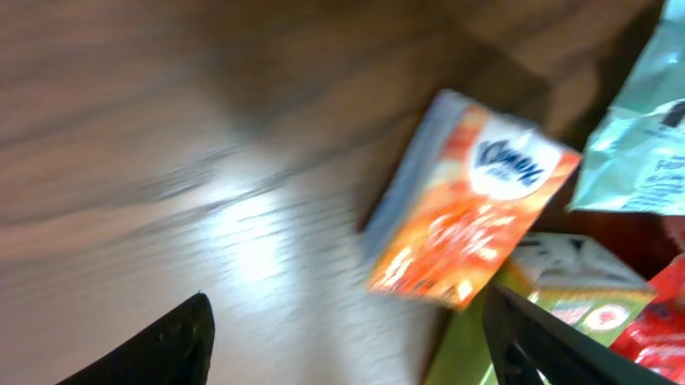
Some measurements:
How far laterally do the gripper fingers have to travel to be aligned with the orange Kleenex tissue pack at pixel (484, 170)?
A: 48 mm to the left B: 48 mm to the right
B
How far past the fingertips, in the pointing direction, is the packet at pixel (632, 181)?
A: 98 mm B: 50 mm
B
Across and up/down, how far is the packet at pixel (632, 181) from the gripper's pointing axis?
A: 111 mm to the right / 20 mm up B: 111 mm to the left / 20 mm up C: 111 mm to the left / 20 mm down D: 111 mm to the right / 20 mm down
A
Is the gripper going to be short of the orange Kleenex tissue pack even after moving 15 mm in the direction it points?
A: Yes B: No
A
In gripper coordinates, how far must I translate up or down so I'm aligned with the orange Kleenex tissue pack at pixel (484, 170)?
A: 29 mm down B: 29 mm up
B
